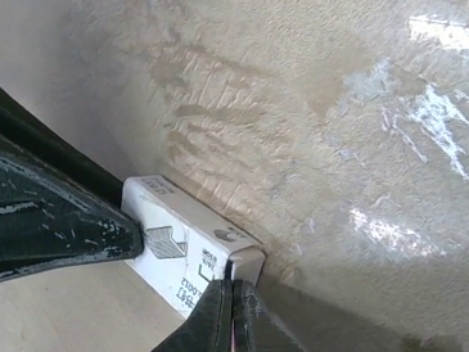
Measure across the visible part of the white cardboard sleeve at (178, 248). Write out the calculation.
True size ≈ 3.4 cm
Edges: (153, 287), (207, 206)
Size in pixels = √((207 − 153)² + (287 − 206)²) = 97 px
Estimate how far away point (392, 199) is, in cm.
12.2
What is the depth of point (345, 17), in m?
0.126
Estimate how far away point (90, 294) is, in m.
0.237
